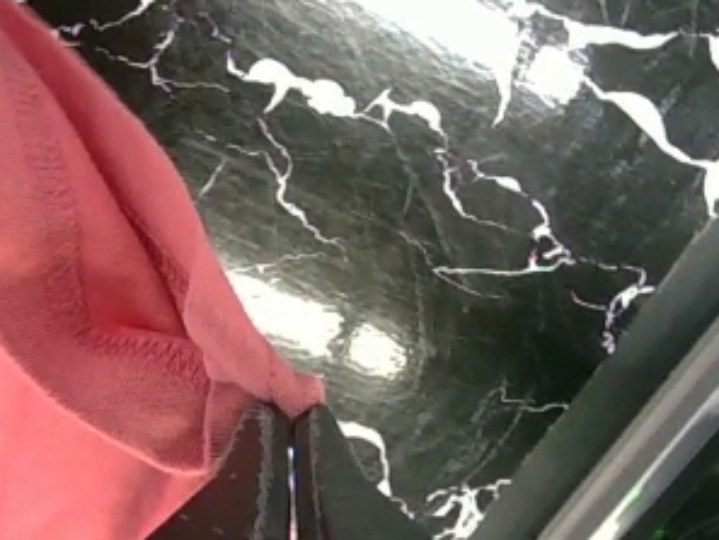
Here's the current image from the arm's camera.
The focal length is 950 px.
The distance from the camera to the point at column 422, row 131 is 0.255 m.
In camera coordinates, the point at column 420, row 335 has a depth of 0.285 m.
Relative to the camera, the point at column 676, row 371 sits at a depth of 0.311 m.
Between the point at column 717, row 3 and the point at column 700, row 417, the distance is 0.136 m.
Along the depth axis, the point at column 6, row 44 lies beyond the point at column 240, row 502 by 0.101 m.
